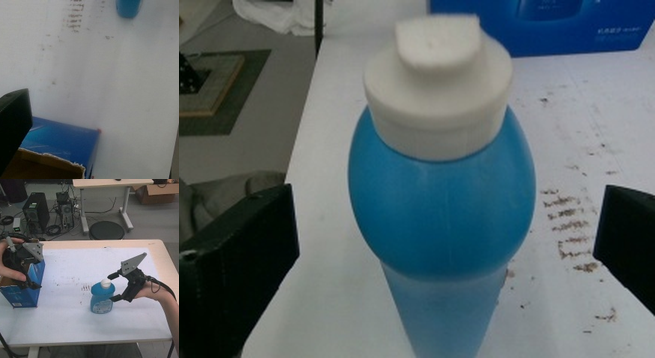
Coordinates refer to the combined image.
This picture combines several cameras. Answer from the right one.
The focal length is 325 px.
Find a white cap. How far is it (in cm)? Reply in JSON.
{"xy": [437, 82], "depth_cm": 5.7}
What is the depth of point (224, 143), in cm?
127.2
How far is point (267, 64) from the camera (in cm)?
157.8
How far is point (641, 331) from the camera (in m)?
0.20
